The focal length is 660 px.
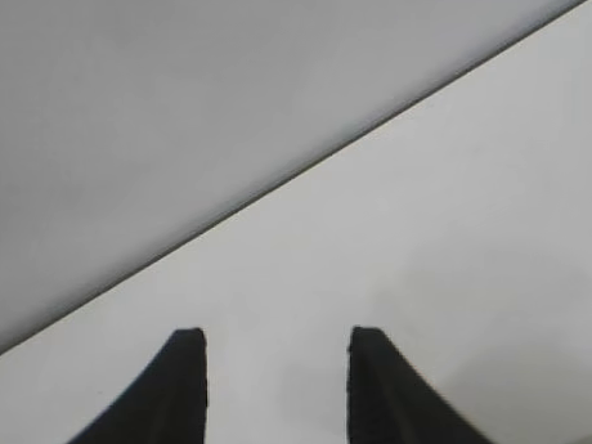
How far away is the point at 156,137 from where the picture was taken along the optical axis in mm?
310

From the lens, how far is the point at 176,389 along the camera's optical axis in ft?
0.31

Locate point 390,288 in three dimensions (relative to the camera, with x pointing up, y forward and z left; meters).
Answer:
(-0.035, 0.354, -0.050)

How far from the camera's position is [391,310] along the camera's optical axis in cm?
34.8

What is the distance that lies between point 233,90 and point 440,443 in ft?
0.85

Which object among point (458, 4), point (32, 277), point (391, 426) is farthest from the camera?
point (458, 4)

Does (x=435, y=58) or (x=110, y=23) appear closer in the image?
(x=110, y=23)

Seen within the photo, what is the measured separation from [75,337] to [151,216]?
7.2 centimetres

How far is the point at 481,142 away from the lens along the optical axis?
409mm

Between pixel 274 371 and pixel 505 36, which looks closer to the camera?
pixel 274 371

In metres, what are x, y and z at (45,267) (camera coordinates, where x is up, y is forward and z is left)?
(-0.022, 0.322, 0.122)

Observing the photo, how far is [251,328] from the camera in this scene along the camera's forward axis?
1.112 ft

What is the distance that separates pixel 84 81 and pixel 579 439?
272 millimetres

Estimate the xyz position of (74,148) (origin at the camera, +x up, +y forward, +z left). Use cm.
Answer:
(3.1, 28.2, 9.5)

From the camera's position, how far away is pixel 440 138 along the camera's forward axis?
1.343ft

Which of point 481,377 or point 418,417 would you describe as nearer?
point 418,417

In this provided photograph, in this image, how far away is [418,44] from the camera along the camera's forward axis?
400 millimetres

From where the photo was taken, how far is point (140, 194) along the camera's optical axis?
0.33 metres

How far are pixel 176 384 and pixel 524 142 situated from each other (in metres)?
0.36

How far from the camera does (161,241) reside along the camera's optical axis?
1.204 ft

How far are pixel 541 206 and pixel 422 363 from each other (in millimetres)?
121

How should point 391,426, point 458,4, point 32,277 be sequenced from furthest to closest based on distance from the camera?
point 458,4 > point 32,277 > point 391,426

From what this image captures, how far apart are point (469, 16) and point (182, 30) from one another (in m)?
0.21
